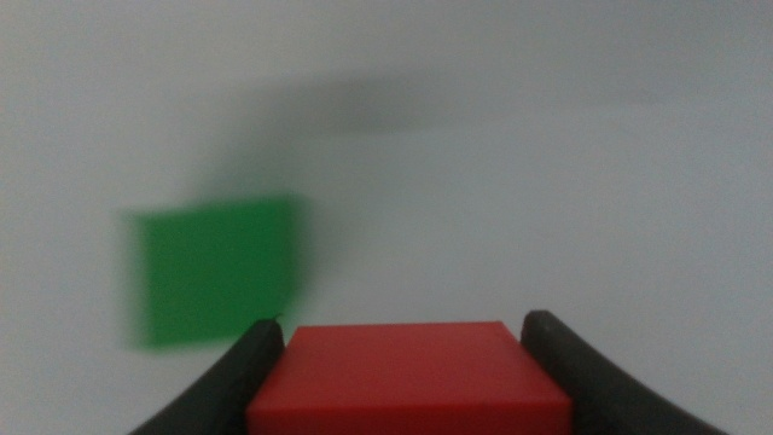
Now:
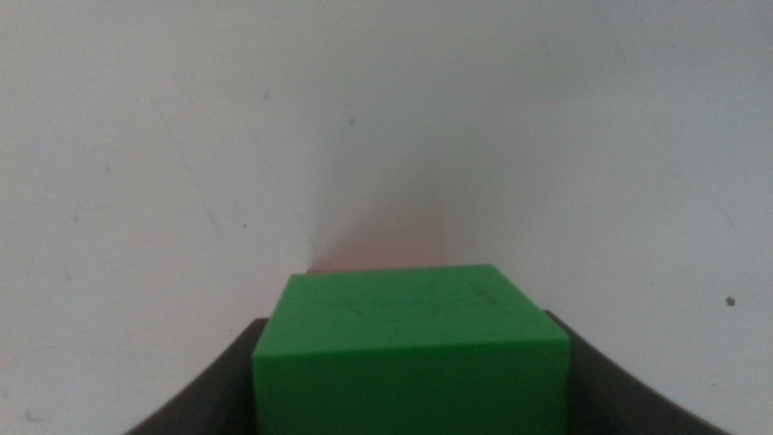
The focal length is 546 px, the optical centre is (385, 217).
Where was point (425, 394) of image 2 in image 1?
out of view
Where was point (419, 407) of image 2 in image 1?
out of view
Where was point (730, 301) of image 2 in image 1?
out of view
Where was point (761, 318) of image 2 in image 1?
out of view
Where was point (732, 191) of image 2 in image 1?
out of view
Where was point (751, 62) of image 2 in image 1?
out of view
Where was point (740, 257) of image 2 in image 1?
out of view
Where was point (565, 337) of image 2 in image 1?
on the gripper
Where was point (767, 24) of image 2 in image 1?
out of view
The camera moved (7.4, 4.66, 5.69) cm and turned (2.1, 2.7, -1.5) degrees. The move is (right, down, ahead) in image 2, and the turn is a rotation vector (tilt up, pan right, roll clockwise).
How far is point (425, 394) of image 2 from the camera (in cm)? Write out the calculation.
Same point in image 1: out of view, so can't triangulate
Depth ≈ 12.9 cm
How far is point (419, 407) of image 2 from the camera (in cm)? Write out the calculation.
Same point in image 1: out of view, so can't triangulate
Depth ≈ 12.8 cm
